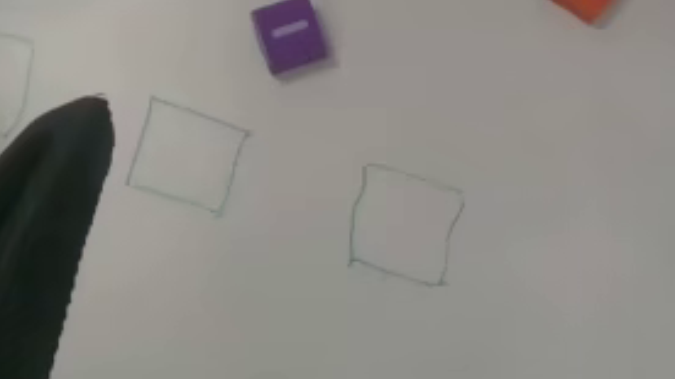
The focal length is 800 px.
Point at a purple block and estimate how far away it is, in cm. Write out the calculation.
Pixel: (289, 33)
Endpoints: (280, 4), (301, 67)
Size in pixels = √((301 − 280)² + (67 − 4)²) = 66 px
Physical size ≈ 3.2 cm
Distance from the camera = focal length × physical size / size in pixels = 800 × 3.2 / 66 = 38.8 cm
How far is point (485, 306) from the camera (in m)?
0.376
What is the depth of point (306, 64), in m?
0.397
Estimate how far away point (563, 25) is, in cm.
39.8
